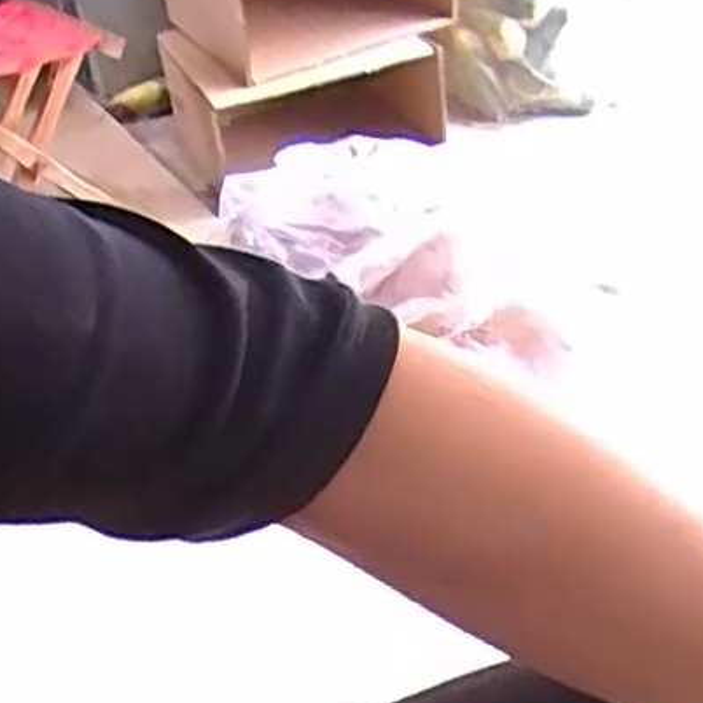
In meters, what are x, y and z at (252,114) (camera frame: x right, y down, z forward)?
(-0.148, -0.356, 1.634)

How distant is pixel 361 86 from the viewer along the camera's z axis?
1.733 m

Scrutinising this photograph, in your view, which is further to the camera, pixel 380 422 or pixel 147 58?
pixel 147 58

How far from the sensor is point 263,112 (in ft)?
5.330

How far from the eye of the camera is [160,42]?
1.913 m

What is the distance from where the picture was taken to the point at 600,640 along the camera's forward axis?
300mm

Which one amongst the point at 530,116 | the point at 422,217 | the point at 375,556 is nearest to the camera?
the point at 375,556

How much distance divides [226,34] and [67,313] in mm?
1506

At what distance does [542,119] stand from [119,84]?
0.782 metres

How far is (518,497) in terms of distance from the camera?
293 millimetres

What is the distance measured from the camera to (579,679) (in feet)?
1.059

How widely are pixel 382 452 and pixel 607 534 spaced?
0.063 m

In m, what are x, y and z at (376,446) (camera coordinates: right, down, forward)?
(0.007, 0.026, 0.310)

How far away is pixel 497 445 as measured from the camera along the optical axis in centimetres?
29.6

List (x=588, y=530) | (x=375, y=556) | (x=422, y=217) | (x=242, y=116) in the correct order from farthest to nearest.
(x=242, y=116) > (x=422, y=217) > (x=375, y=556) > (x=588, y=530)

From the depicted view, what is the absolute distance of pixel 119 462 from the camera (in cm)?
28.5

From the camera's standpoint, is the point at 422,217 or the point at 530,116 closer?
the point at 422,217

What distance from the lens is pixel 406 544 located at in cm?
31.5

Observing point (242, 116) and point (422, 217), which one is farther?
point (242, 116)

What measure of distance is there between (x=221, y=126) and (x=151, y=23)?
14.91 inches

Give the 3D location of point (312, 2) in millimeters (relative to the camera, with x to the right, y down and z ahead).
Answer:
(-75, -670, 2077)

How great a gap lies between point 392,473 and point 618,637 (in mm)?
72
